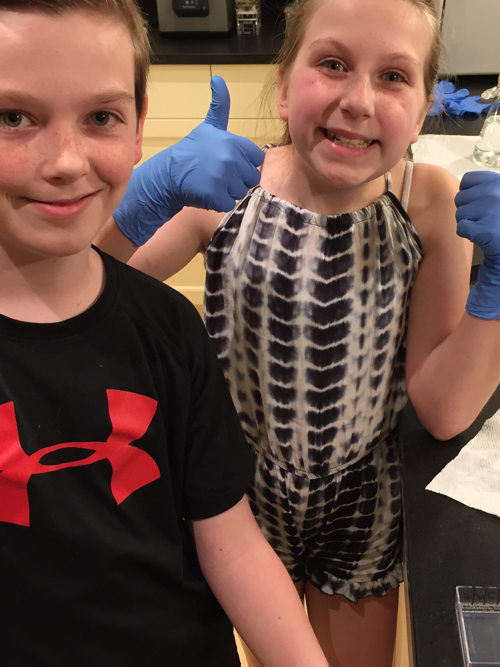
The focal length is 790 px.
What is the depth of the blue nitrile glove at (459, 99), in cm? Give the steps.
Endpoints: (433, 90), (490, 106)
Real size ~ 17.0 cm
Size in the image = sqrt((490 - 433)**2 + (106 - 90)**2) = 59 px
Depth = focal length * real size / size in the image = 790 * 17.0 / 59 = 227.6 cm
